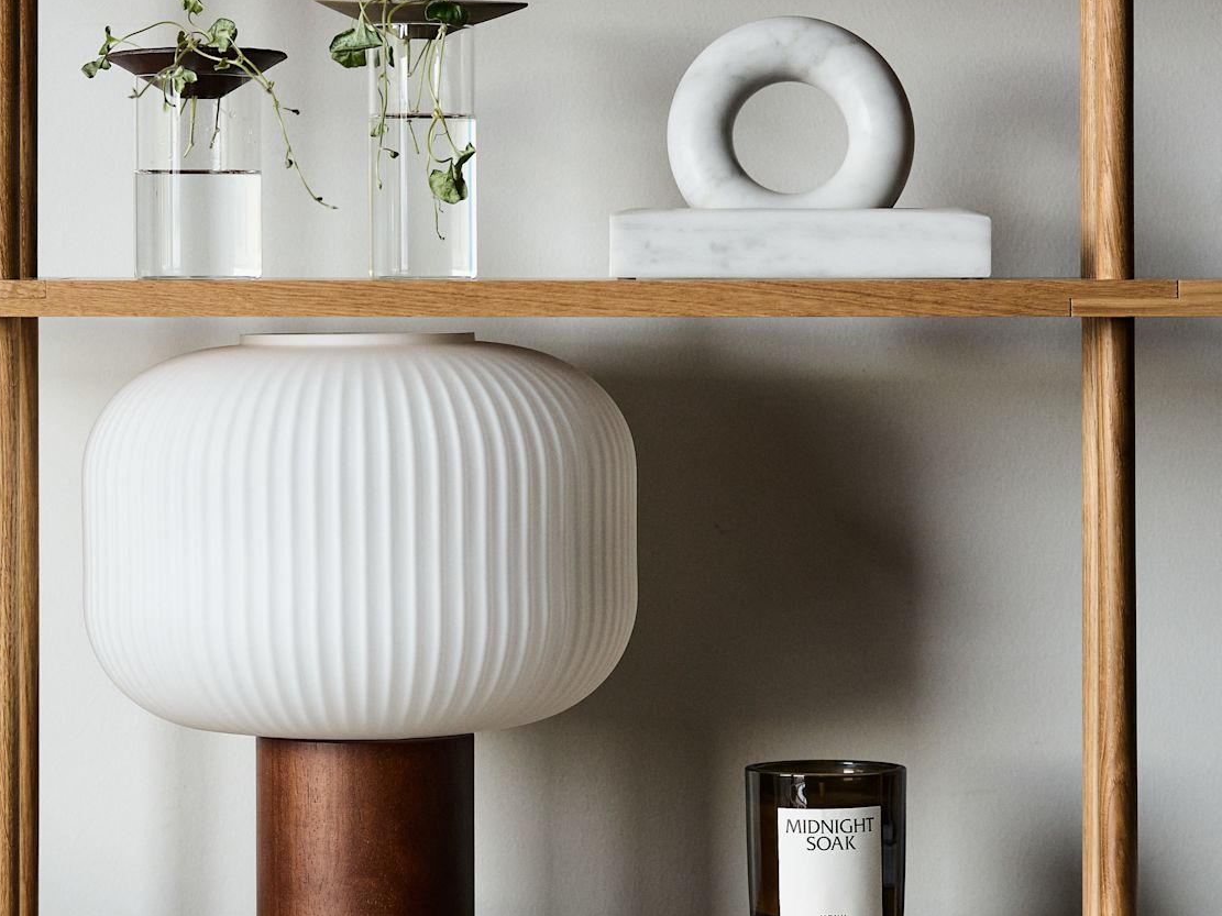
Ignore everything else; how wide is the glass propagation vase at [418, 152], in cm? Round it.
5cm

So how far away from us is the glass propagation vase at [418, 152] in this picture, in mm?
1737mm

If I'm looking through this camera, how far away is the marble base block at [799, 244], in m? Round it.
1.70m

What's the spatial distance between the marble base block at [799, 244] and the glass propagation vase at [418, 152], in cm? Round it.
21cm

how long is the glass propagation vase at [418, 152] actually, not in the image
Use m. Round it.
0.13m

